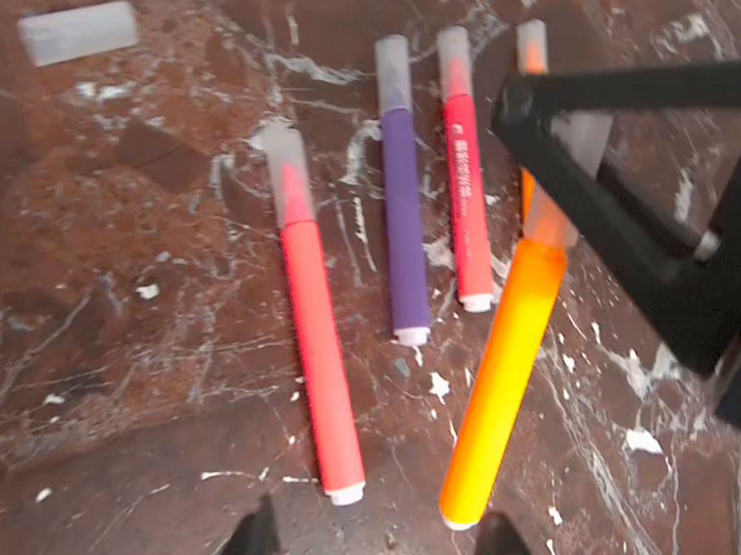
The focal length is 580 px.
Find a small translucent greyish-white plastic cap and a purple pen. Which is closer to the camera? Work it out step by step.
Small translucent greyish-white plastic cap: at (393, 48), depth ≈ 28.0 cm
Purple pen: at (411, 308), depth ≈ 24.5 cm
Comparison: 24.5 < 28.0
Closer to the camera: purple pen
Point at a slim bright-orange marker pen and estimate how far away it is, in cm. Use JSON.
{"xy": [549, 235], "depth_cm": 16.2}
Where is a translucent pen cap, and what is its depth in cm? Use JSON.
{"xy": [278, 138], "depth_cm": 24.3}
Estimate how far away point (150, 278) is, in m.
0.208
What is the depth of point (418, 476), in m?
0.240
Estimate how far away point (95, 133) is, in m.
0.211
